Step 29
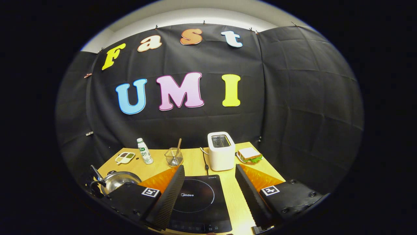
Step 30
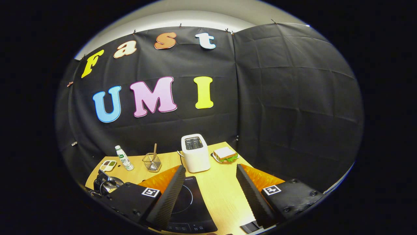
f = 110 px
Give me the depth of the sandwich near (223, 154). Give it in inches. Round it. 23 inches
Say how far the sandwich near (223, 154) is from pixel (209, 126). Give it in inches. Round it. 19 inches
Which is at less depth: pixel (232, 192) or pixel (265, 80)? pixel (232, 192)
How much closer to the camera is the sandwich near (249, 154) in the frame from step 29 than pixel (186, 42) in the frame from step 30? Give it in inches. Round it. 10 inches
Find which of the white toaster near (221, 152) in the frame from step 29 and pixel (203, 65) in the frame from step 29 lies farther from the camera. pixel (203, 65) in the frame from step 29
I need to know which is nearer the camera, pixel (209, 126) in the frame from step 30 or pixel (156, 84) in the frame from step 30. pixel (156, 84) in the frame from step 30
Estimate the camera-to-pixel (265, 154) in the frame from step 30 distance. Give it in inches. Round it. 33 inches
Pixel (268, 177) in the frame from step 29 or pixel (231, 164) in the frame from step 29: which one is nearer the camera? pixel (268, 177) in the frame from step 29
